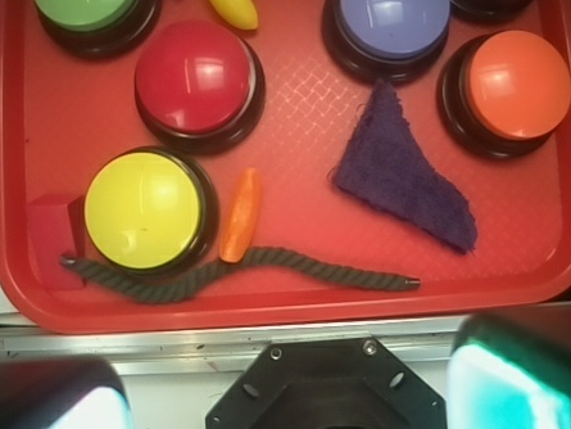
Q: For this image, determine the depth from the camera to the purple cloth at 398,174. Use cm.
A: 27.1 cm
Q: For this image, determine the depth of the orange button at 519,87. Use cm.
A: 25.5 cm
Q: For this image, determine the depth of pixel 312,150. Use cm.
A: 28.9 cm
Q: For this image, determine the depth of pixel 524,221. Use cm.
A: 28.6 cm
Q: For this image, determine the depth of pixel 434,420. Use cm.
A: 25.7 cm
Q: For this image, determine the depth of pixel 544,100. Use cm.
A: 25.4 cm
